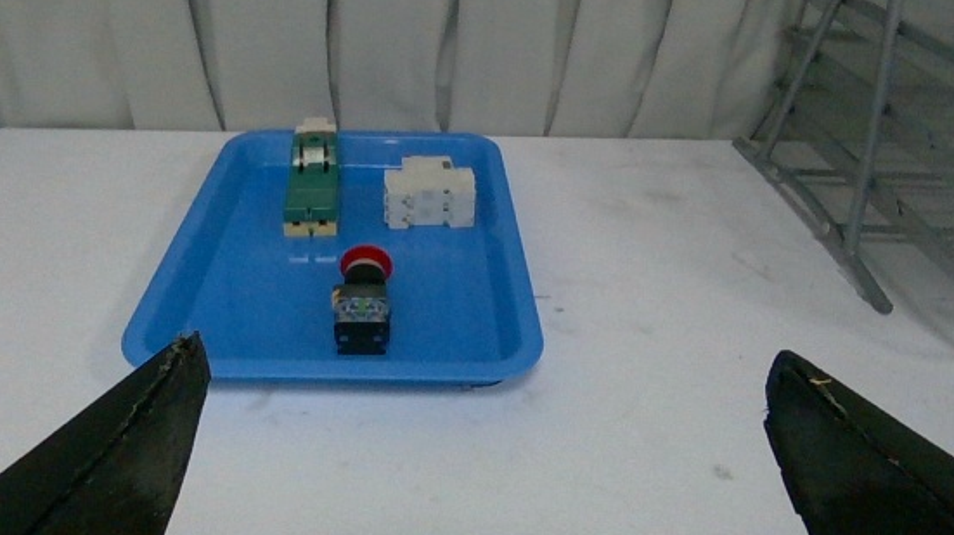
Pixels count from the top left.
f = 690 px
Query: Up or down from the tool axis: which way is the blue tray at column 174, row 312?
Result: down
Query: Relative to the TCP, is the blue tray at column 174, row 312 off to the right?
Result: No.
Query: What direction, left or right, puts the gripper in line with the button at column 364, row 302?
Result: left
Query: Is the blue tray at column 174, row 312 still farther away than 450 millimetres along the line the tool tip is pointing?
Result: No.
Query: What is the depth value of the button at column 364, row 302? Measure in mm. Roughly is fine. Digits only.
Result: 452
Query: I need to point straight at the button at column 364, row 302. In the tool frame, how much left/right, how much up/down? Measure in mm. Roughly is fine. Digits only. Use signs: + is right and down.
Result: -40, 215
